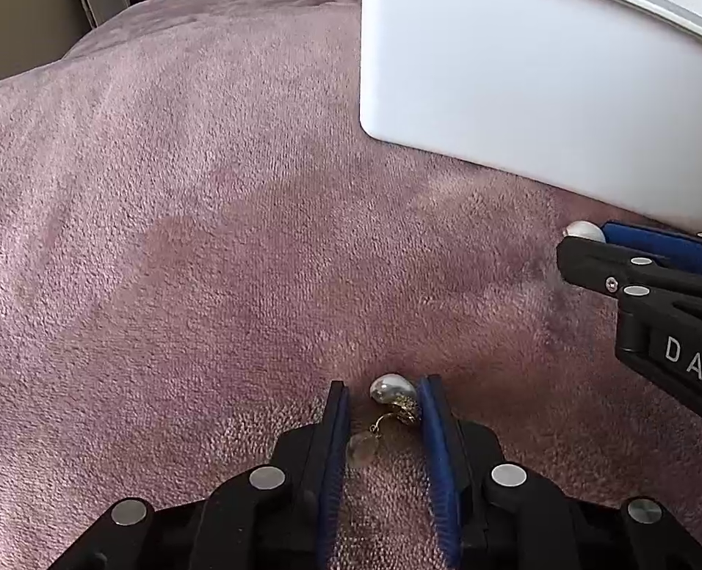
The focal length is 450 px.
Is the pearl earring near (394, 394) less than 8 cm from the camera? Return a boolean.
False
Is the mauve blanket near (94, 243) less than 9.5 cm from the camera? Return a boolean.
False
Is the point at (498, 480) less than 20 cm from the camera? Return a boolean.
True
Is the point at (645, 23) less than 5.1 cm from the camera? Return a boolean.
False
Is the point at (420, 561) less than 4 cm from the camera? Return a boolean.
False
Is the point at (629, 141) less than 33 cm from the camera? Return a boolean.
True
